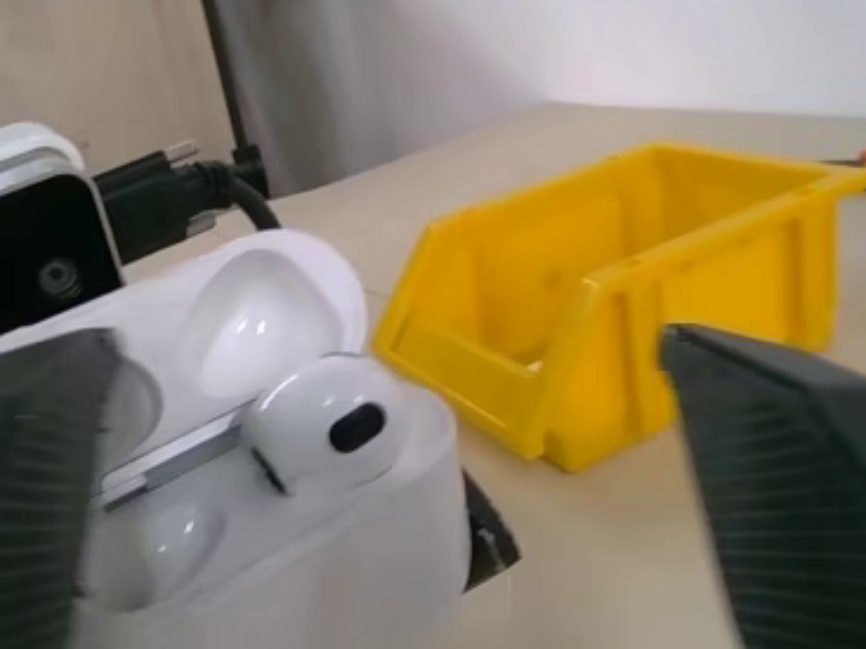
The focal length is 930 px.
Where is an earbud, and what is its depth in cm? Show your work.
Position in the image: (331, 425)
Opposite edges: (265, 469), (399, 385)
Apparent size = √((399 − 265)² + (469 − 385)²) = 158 px
True size ≈ 2.0 cm
Depth = focal length × true size / apparent size = 930 × 2.0 / 158 = 11.8 cm
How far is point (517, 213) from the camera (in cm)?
44.8
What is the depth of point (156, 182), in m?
0.207
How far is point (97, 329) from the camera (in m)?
0.105
